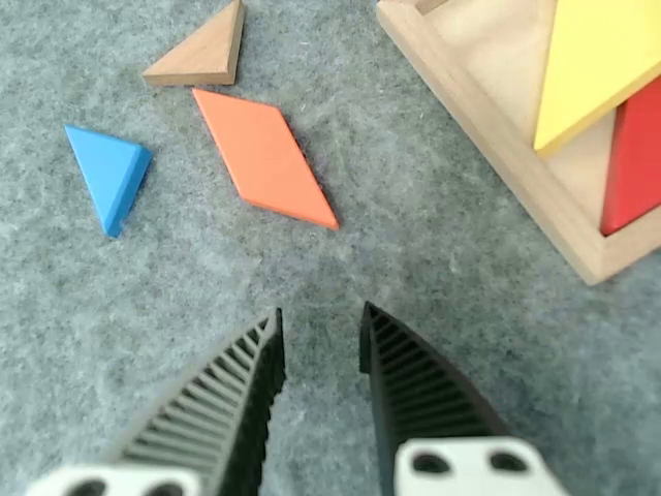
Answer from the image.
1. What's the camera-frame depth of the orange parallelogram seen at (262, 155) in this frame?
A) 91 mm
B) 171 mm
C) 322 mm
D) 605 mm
B
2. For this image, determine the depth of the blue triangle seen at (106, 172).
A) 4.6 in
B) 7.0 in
B
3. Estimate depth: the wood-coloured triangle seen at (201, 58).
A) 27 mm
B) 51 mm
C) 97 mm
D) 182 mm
D
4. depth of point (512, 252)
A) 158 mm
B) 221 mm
A
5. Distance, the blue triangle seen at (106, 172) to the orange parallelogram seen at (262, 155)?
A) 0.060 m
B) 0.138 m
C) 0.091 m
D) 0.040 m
A
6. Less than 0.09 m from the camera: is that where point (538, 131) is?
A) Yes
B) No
B
